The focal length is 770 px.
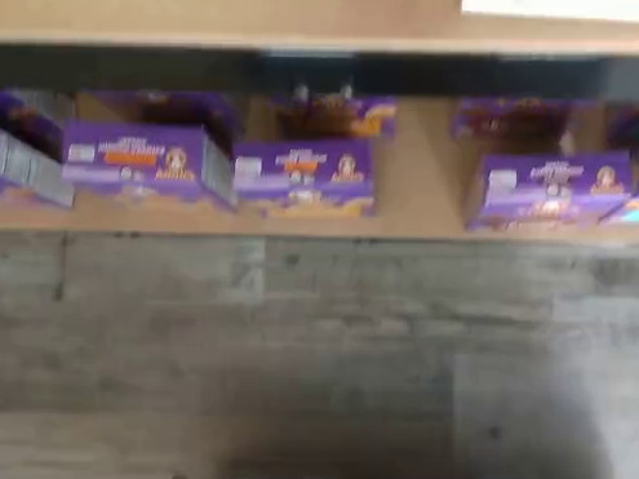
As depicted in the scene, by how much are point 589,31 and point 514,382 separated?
751 millimetres

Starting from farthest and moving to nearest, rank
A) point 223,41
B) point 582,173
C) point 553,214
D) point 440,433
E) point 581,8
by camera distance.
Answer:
point 440,433, point 553,214, point 582,173, point 223,41, point 581,8

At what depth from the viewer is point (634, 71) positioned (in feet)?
1.041

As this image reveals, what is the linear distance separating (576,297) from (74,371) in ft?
2.152

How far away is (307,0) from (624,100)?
0.500 ft

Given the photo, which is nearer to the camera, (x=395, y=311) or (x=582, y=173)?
(x=582, y=173)

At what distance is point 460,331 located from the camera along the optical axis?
994mm

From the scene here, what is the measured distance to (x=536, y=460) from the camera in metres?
0.968

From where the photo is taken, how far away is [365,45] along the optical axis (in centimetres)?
30.2

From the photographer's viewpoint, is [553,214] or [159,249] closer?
[553,214]

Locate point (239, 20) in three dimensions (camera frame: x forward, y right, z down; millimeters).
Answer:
(305, -31, -85)

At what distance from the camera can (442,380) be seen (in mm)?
990

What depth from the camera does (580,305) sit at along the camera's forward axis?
982 millimetres

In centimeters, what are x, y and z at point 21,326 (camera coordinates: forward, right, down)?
(105.0, -39.0, 11.3)

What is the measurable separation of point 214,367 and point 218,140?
30.6 cm

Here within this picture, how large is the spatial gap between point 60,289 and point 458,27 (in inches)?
33.99

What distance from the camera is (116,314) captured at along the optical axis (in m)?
1.039

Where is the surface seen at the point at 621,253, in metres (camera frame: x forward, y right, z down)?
(0.983, 0.387, 0.018)

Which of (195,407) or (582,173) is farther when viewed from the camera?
(195,407)

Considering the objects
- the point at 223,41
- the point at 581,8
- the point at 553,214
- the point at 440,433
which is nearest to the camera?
the point at 581,8

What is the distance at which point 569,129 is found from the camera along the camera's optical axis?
0.920 meters

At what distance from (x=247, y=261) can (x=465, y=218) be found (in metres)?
0.296

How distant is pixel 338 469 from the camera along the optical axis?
0.990 m
